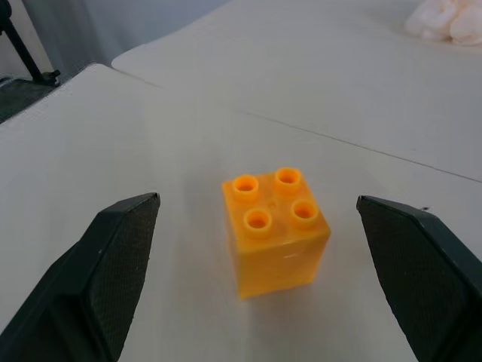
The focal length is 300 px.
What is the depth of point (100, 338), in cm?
6.1
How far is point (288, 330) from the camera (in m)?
0.114
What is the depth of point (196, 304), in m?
0.121
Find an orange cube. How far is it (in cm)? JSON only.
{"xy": [276, 230], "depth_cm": 10.6}
